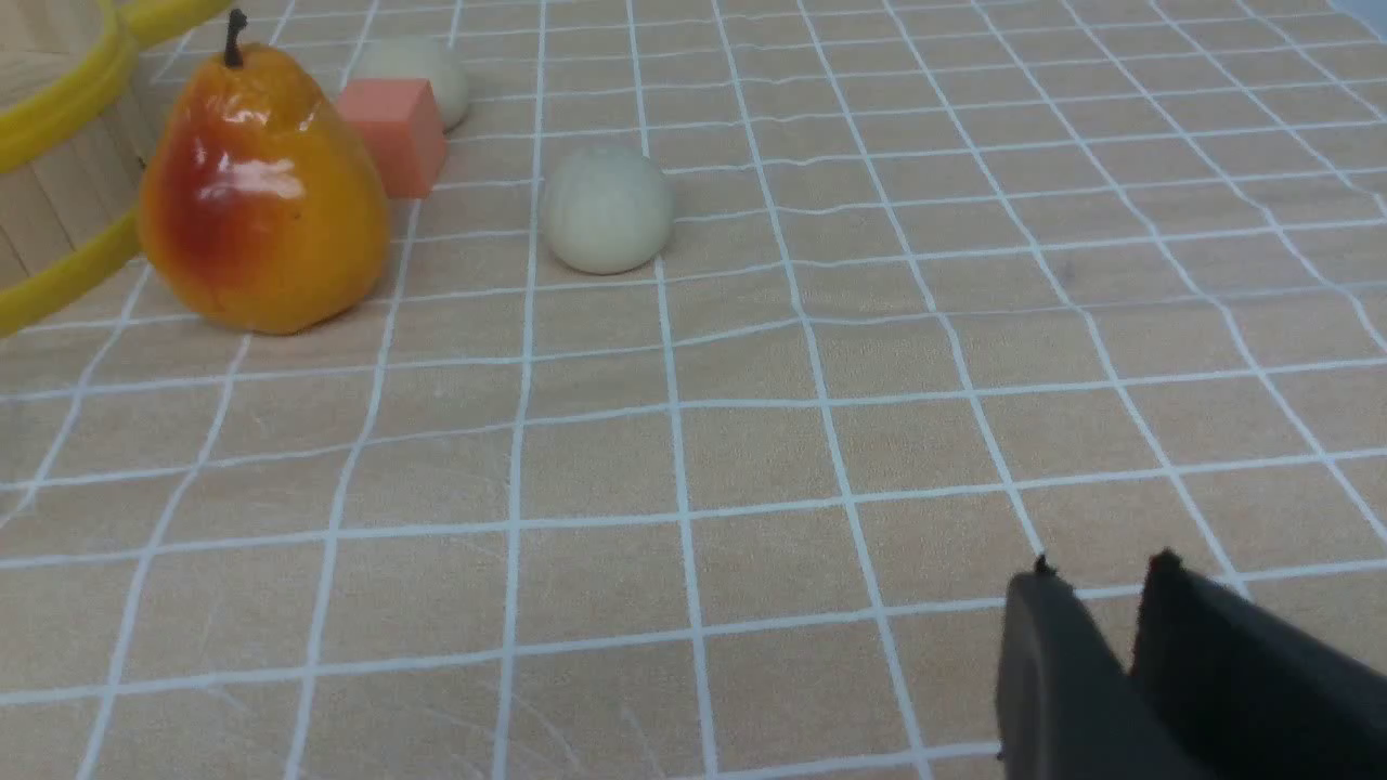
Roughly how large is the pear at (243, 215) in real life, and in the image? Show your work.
Actual size ≈ 8.2 cm
Edges: (174, 294), (338, 110)
Size in the image = √((338 - 174)² + (294 - 110)²) = 246 px
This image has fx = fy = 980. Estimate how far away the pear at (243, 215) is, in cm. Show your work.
Depth = focal length · actual size / size in the image = 980 · 8.2 / 246 = 32.7 cm
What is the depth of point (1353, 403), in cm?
30.8
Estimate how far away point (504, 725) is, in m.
0.236
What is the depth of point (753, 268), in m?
0.372
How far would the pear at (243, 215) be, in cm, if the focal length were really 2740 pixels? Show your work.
Depth = focal length · actual size / size in the image = 2740 · 8.2 / 246 = 91.3 cm
